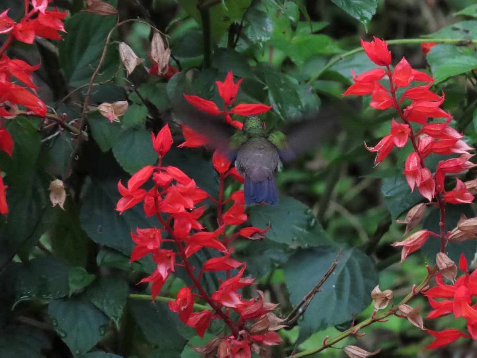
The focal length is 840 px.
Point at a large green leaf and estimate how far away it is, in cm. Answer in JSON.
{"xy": [334, 289], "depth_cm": 56.5}
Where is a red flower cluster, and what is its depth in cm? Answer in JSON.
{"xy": [229, 100], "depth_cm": 49.3}
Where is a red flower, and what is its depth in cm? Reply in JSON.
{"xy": [133, 189], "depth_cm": 43.8}
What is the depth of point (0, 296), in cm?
54.5
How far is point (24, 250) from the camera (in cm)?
54.7
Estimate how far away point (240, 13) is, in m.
0.54
